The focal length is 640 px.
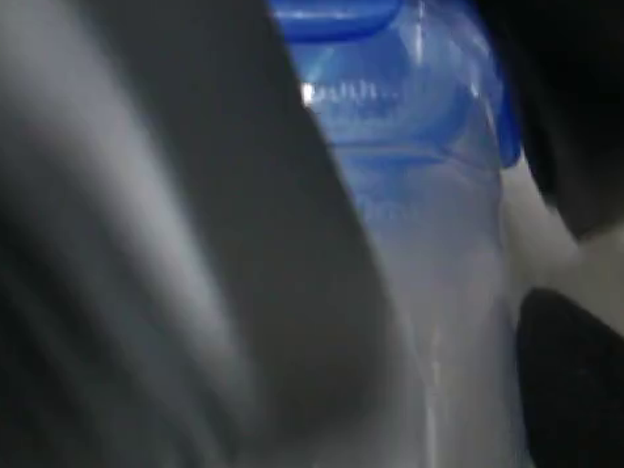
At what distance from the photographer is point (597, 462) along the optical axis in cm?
9.0

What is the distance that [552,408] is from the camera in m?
0.104

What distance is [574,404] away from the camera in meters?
0.096

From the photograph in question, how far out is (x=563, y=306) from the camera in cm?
10.7

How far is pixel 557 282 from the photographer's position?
0.521ft

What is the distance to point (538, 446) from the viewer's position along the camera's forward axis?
11.0cm

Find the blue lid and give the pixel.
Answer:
(361, 22)

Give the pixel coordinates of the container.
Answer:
[439, 338]

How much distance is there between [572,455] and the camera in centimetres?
9.7

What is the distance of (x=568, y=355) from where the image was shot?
0.098 metres
